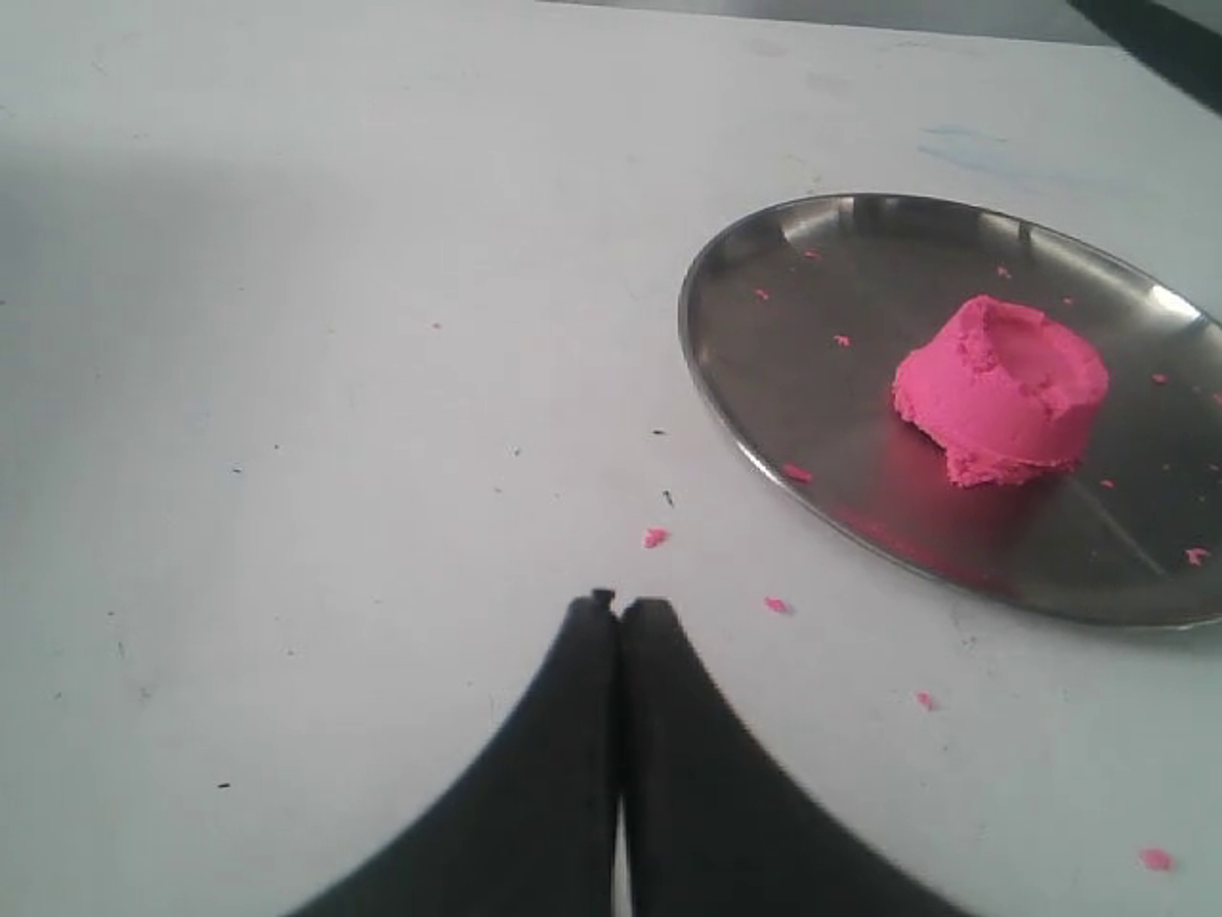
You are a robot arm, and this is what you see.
> Not the length, the width: how wide is the pink dough near [1007, 386]?
1. 0.045 m 2. 0.069 m
2
> Compare the depth of the round steel plate and the pink dough near [1007, 386]. Which is farther?
1. the round steel plate 2. the pink dough
1
> Give the 3D distance separating the pink dough near [1007, 386] and the round steel plate near [808, 300].
1. 0.026 m 2. 0.054 m 3. 0.113 m
3
